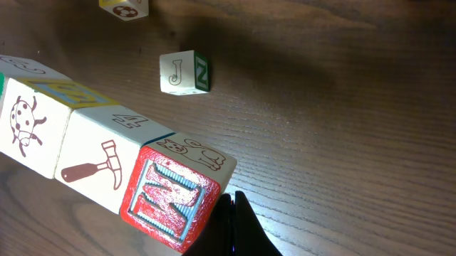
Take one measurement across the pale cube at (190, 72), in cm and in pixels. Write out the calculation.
Actual span ≈ 3.9 cm
Opposite edges: (160, 74), (208, 71)
Span in pixels = √((208 - 160)² + (74 - 71)²) = 48 px
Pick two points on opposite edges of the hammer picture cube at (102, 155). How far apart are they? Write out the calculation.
Actual span ≈ 4.4 cm
Opposite edges: (81, 193), (130, 109)
Span in pixels = √((130 - 81)² + (193 - 109)²) = 97 px
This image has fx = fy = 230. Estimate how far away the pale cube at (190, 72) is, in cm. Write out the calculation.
Depth = focal length · actual span / span in pixels = 230 · 3.9 / 48 = 18.7 cm
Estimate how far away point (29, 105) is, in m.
0.098
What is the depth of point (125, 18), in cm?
21.7
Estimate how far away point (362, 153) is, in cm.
16.7
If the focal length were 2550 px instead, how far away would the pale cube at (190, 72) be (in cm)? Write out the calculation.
Depth = focal length · actual span / span in pixels = 2550 · 3.9 / 48 = 207.2 cm
